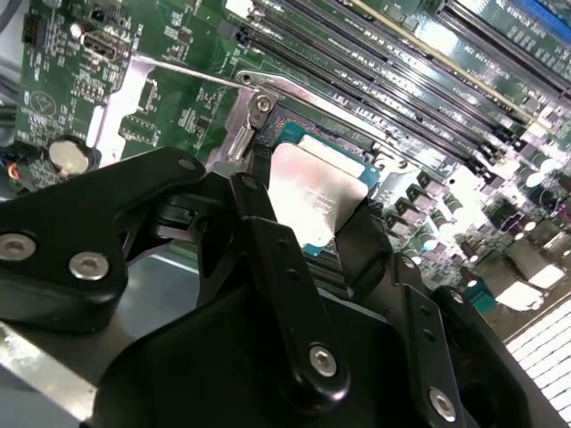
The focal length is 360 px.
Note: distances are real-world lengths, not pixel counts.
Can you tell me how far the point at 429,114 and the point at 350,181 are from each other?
0.066 meters

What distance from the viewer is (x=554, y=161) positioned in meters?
0.186

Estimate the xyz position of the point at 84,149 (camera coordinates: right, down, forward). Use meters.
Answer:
(-0.104, -0.033, 0.184)

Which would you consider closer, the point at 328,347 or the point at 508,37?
the point at 328,347

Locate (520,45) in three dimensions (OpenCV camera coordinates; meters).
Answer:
(0.106, -0.075, 0.157)

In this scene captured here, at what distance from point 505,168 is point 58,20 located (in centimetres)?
22.1

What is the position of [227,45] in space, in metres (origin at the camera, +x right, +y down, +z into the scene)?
(-0.026, -0.076, 0.160)

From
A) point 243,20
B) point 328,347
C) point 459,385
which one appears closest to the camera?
point 328,347

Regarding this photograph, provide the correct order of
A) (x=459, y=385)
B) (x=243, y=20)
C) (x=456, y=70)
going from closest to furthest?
(x=459, y=385) → (x=243, y=20) → (x=456, y=70)

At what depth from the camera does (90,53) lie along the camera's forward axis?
0.162 meters

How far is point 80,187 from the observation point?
0.076 meters

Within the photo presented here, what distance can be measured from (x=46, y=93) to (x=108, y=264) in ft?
0.506

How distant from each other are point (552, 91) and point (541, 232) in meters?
0.088

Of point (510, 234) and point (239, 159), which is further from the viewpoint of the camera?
point (510, 234)

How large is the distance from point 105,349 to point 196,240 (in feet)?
0.160

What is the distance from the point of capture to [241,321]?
0.070m

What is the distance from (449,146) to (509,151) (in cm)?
2.8

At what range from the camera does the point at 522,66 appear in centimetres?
16.2

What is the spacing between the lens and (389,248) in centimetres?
12.7

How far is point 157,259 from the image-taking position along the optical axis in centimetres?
21.9

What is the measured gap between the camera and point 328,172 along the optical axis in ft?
0.466

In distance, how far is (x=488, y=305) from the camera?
237 millimetres

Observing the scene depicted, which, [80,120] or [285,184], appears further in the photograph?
[80,120]
